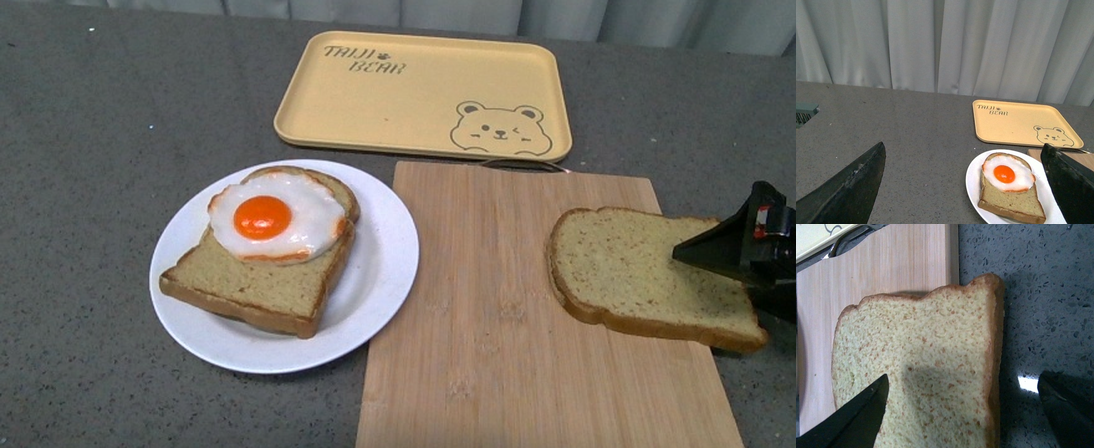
- what correction lines the end effector up with the plate at <973, 187>? horizontal and vertical
(in centimeters) Round it. Return JSON. Count right and down as positive.
- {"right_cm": 5, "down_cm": 24}
- Give me the depth of the plate at <973, 187>. (in centimeters) Round it. Return JSON.
- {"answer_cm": 36}
